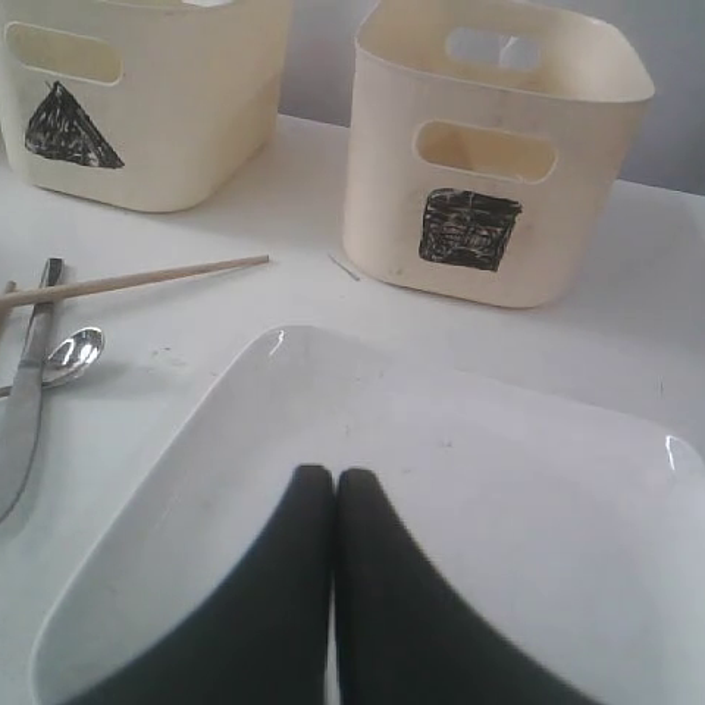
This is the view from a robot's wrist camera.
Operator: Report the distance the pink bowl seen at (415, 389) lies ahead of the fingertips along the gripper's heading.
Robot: Not in view
Operator: Does this frame include the white plate? Return a boolean.
Robot: True
